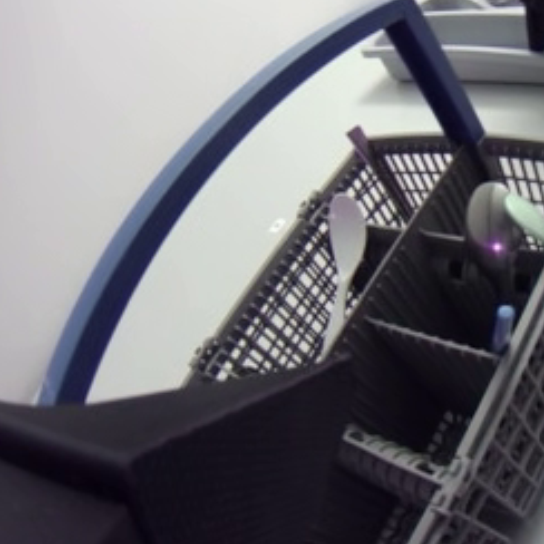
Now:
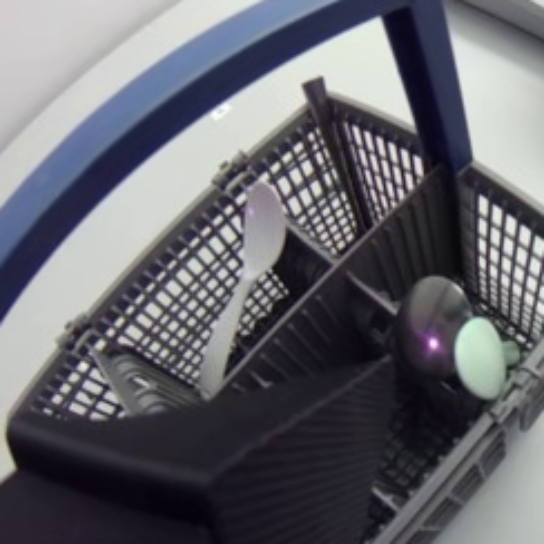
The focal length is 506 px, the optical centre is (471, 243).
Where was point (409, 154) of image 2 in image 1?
[440, 156]
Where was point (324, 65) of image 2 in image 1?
hidden
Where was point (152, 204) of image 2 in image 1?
hidden
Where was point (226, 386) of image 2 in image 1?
[348, 327]
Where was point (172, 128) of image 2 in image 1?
[293, 88]
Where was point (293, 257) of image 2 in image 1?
[375, 250]
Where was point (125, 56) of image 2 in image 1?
hidden
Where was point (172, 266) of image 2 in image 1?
[280, 288]
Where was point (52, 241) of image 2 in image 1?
[227, 153]
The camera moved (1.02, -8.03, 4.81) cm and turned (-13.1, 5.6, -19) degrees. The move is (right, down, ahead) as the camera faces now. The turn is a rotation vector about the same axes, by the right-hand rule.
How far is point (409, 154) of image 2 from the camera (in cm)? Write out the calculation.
Match in image 1: (440, 156)
Lens distortion: small
Without the rotation = (440, 156) rotated by (13.1, -5.6, 19) degrees = (439, 16)
Parallax in y = 16 − 154 = -138 px
Pixels from centre = 16 − 243 = -227 px
Depth = (focal length × move down − pixels from centre × move ahead) ÷ parallax = (506 × (-8.03) − (-227) × 4.81) ÷ (-138) = (-4063.18 − (-1091.87)) ÷ (-138) = -2971.31 ÷ (-138) = 21.5 cm
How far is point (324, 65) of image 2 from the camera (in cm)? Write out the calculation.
Match in image 1: hidden, so can't triangulate
Depth by eye ≈ 41.2 cm
